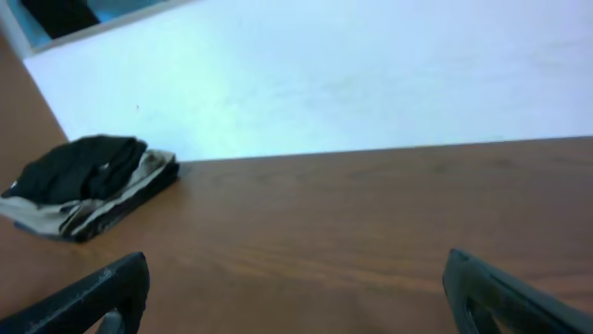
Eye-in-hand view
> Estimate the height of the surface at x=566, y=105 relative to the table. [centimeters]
5.7 centimeters
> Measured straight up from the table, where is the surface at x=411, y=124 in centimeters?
4.9 centimeters
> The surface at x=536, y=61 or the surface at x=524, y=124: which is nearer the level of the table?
The surface at x=524, y=124
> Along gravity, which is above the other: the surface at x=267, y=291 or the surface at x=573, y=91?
The surface at x=573, y=91
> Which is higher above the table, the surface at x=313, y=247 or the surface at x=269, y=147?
The surface at x=269, y=147
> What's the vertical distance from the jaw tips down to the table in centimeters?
19.7 centimeters
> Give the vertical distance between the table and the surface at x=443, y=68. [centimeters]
14.2 centimeters
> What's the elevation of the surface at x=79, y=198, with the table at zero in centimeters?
6.8 centimeters
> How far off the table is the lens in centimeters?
26.8 centimeters
